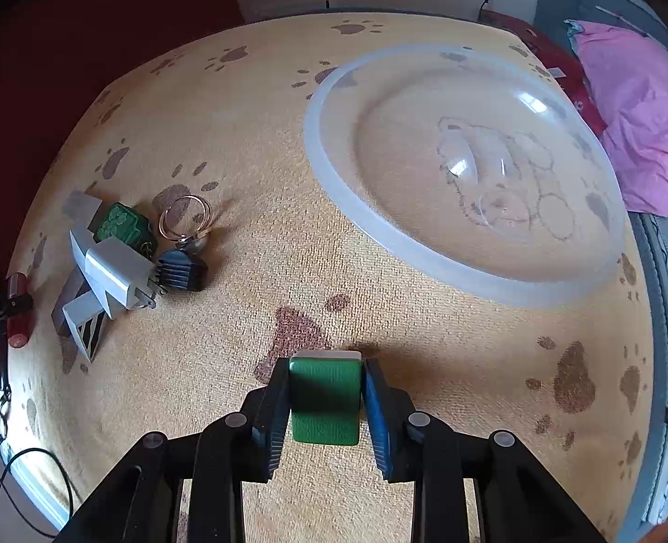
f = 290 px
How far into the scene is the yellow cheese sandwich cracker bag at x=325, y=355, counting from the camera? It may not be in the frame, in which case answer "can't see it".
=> can't see it
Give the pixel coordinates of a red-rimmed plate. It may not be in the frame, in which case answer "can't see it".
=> can't see it
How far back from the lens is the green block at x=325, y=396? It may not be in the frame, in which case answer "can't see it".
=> It's roughly 0.106 m from the lens.
